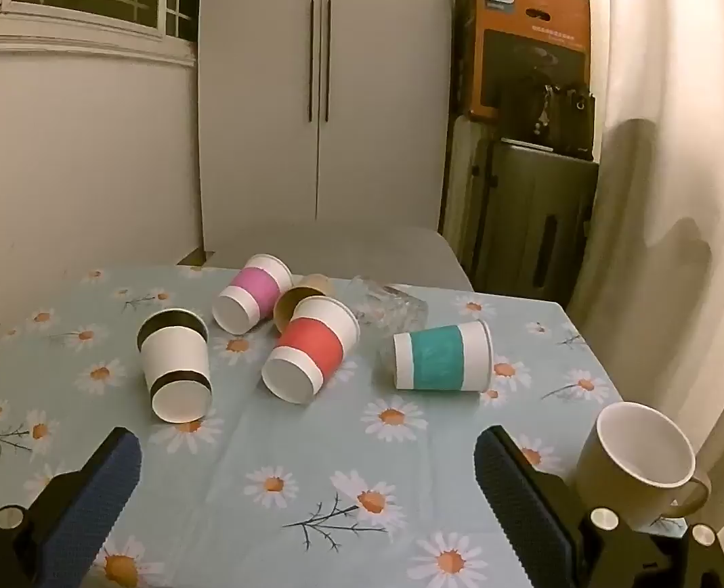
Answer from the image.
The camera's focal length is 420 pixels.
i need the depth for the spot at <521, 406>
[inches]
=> Somewhere near 15.5 in.
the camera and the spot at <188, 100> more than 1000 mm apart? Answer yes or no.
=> Yes.
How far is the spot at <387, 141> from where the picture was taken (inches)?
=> It's roughly 60.8 in from the lens.
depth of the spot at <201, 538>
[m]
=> 0.230 m or so.
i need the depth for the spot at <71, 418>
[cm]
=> The depth is 30.8 cm.
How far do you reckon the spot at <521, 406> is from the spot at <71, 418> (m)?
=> Roughly 0.445 m.
